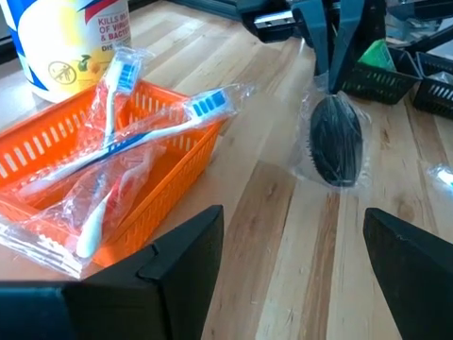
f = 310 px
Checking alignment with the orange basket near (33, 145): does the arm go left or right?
left
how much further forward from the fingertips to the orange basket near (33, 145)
11.0 cm
